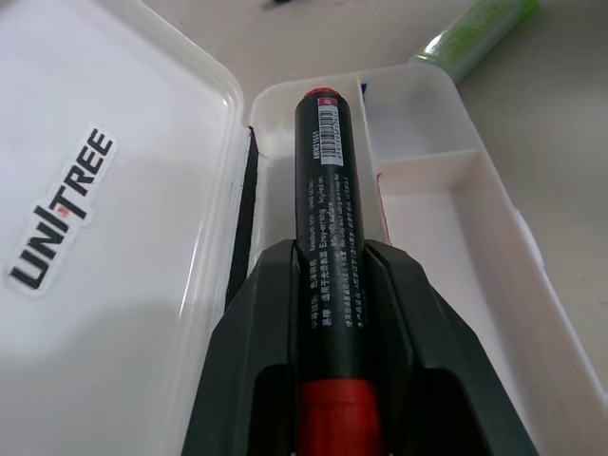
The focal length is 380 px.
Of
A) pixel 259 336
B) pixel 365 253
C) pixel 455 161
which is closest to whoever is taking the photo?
pixel 259 336

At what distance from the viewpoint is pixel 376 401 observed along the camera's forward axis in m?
0.071

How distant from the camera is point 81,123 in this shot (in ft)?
0.331

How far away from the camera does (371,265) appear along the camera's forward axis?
8.4cm

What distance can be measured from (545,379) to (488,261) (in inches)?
1.43

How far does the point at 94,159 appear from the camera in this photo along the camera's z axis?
100 mm

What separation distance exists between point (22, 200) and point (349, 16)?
21.7 cm

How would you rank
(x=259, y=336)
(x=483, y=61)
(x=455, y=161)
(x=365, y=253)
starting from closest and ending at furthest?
(x=259, y=336)
(x=365, y=253)
(x=455, y=161)
(x=483, y=61)

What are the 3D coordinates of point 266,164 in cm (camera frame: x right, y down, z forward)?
(-1.5, -2.7, 15.4)

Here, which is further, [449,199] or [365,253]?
[449,199]

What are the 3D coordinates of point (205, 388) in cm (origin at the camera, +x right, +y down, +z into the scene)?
(-1.5, 2.5, 5.8)

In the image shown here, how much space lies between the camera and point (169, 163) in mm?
119

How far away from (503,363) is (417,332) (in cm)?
5.7

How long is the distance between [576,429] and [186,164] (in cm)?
12.8

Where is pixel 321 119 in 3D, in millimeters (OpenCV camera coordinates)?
(6, -35, 117)

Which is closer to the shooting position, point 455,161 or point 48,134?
point 48,134

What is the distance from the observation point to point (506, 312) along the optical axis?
0.352 ft

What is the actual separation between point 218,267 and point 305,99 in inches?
2.45

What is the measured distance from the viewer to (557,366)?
3.64 inches

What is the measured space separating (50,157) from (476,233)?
12.5cm

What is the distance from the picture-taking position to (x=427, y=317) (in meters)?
0.064

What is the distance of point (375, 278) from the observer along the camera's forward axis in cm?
8.0

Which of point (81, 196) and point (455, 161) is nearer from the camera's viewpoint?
point (81, 196)
